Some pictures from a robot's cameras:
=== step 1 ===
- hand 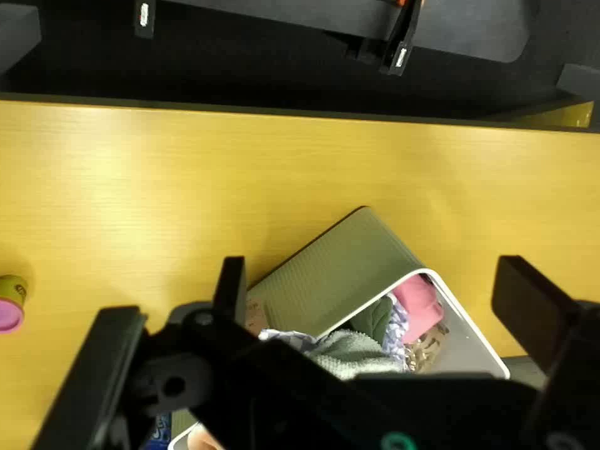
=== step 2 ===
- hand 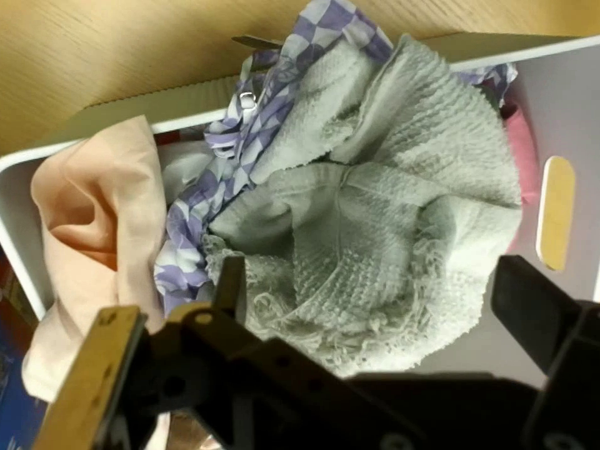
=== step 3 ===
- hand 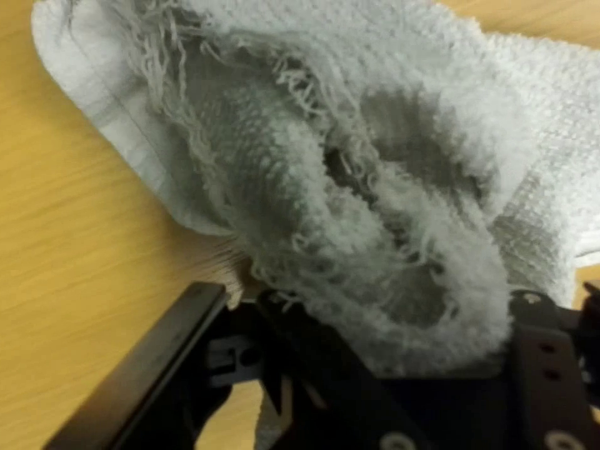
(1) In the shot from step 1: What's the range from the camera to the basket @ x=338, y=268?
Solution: 22.0 inches
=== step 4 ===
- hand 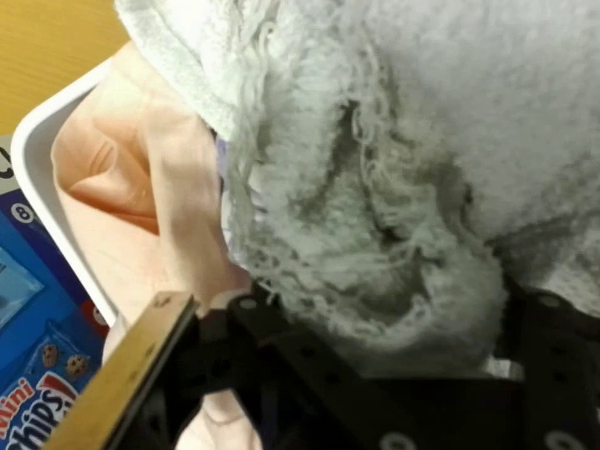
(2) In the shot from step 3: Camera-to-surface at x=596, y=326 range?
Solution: 4.7 inches
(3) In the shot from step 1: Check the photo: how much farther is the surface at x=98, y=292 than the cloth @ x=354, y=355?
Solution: 3.7 inches
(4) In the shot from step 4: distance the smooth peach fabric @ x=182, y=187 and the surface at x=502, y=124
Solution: 4.4 inches
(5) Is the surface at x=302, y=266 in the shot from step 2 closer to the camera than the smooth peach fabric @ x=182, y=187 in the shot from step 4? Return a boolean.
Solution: false
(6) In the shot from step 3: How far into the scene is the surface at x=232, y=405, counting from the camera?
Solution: 9.9 inches
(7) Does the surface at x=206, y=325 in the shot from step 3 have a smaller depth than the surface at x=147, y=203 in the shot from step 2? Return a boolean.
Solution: true
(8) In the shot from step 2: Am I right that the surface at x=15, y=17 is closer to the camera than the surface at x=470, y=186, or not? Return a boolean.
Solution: false
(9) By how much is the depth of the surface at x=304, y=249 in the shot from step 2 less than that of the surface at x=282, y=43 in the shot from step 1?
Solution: 39.1 inches
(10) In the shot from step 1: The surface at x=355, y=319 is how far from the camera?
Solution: 20.7 inches
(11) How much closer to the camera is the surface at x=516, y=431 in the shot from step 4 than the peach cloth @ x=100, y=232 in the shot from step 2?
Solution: 6.0 inches
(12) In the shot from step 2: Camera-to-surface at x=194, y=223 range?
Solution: 9.8 inches
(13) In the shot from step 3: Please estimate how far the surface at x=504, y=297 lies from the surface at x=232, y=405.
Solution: 7.1 inches
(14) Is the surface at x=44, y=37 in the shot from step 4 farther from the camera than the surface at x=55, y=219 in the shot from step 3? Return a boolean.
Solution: true
